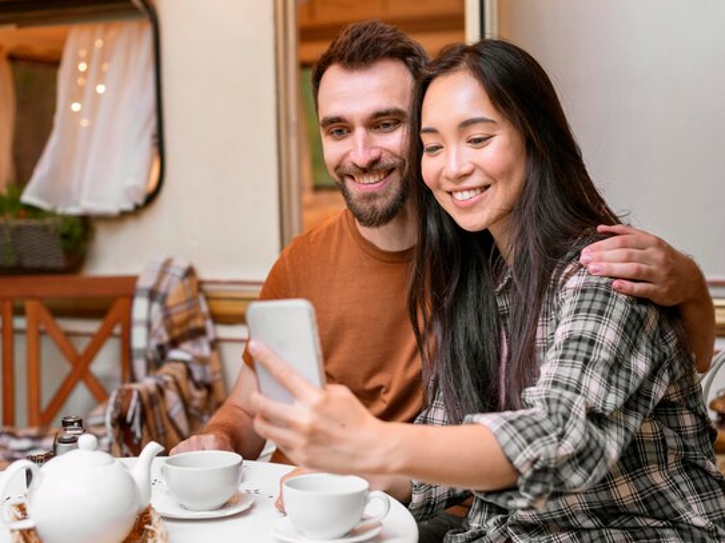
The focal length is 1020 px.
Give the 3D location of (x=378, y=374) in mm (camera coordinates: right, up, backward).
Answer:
(36, -229, -2283)

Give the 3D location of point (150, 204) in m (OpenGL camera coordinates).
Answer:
(-0.81, 0.26, -3.90)

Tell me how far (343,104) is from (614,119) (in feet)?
3.59

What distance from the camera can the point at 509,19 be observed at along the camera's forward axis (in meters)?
2.82

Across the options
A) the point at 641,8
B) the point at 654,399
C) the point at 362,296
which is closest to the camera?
the point at 654,399

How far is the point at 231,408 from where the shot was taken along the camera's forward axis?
2317mm

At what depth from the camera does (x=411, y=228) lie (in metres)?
2.34

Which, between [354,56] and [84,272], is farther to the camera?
[84,272]

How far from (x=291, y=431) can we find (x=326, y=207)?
16.6ft

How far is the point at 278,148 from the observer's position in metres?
3.69

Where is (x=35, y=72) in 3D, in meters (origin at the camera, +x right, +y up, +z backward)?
(-1.32, 0.80, -4.10)

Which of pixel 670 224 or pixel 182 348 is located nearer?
pixel 670 224

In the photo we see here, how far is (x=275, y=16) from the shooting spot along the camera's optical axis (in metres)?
3.63

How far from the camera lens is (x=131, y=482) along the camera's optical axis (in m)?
1.40

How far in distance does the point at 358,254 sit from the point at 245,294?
1449 millimetres

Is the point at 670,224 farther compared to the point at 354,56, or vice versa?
the point at 670,224

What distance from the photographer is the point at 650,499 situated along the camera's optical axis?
1598 mm

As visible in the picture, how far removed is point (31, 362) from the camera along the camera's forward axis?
12.3ft

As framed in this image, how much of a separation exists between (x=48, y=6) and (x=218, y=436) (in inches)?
99.1

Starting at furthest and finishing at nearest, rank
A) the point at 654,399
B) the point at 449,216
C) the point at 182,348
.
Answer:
the point at 182,348 → the point at 449,216 → the point at 654,399

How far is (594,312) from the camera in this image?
1.47 meters

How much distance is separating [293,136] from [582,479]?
255cm

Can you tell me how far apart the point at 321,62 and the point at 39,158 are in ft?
6.76
